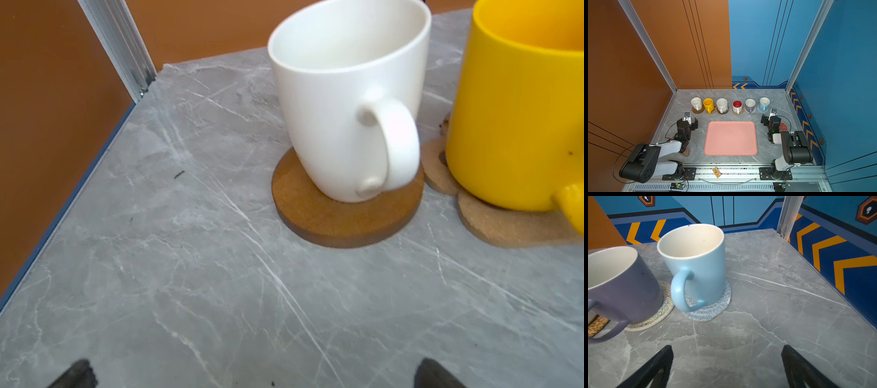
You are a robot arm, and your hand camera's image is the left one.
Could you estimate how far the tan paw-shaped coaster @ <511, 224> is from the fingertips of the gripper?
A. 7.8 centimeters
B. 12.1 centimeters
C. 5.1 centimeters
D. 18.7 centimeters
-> D
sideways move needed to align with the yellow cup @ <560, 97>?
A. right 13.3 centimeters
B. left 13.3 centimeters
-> A
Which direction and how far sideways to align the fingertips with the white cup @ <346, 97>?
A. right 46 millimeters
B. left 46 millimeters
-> A
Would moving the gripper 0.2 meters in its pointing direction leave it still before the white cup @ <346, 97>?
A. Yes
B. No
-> B
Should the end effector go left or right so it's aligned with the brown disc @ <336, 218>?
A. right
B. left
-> A
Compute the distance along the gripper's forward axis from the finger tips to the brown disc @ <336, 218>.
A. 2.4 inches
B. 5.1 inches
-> B
